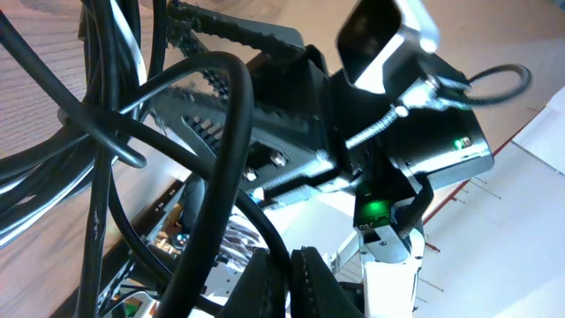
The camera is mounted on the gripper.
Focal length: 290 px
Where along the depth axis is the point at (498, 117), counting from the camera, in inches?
It's roughly 34.0 in from the lens.
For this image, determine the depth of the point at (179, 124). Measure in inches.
4.9 in.
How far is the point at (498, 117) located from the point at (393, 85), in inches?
Roughly 37.3 in in a straight line.
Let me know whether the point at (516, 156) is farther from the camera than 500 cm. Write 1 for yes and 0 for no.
0
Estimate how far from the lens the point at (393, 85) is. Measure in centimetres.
13.6 cm or so.
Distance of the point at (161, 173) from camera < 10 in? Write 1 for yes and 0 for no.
0
